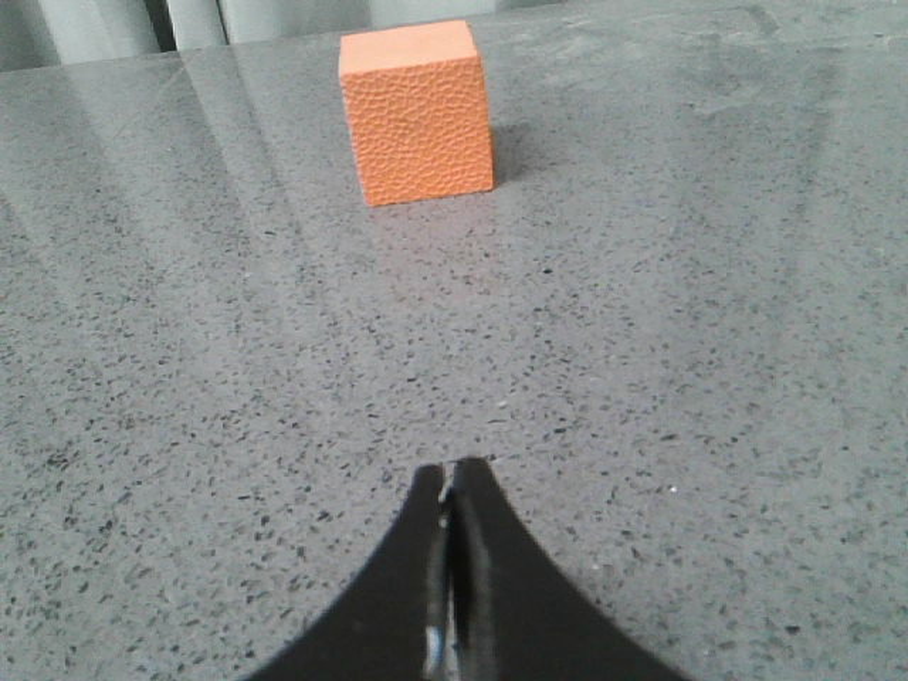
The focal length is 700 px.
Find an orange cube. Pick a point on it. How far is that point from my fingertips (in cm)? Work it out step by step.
Where the fingertips would meet: pixel (467, 515), depth ≈ 11.7 cm
Orange cube: pixel (414, 108), depth ≈ 29.3 cm
Ahead = object depth - fingertip depth = 29.3 - 11.7 = 17.6 cm
Right of the fingertips ≈ -1.7 cm
Down from the fingertips ≈ -12.2 cm
Straight-line distance = √(ahead² + right² + down²) = √(17.6² + (-1.7)² + (-12.2)²) = 21.5 cm
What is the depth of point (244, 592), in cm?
16.3
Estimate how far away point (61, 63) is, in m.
0.63
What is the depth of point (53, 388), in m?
0.23
